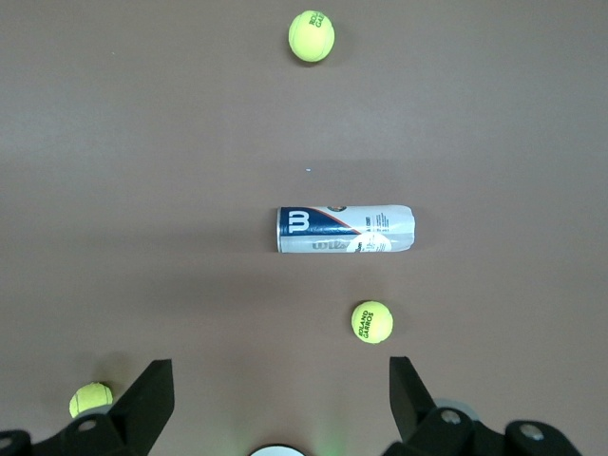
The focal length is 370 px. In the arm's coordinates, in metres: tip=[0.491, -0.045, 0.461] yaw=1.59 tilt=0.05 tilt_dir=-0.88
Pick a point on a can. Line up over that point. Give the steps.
Can: at (307, 228)
Going straight down, the gripper lands at: (307, 230)
Offset right in the image ≈ 0.000 m
Offset up in the image ≈ 0.003 m
Image right, in the arm's axes = (cos(yaw), sin(yaw)) = (cos(1.59), sin(1.59)) = (-0.019, 1.000)
Image up, in the arm's axes = (-sin(yaw), cos(yaw)) = (-1.000, -0.019)
Move = offset right · image right + offset up · image up = 0.000 · (-0.019, 1.000) + 0.003 · (-1.000, -0.019) = (-0.003, 0.000) m
New position = tip + move = (0.491, -0.045) + (-0.003, 0.000) = (0.488, -0.045) m
Length of the move = √((-0.003)² + 0.000²) = 0.003 m
Lined up already (within 0.02 m)? 0.003 < 0.02, so yes
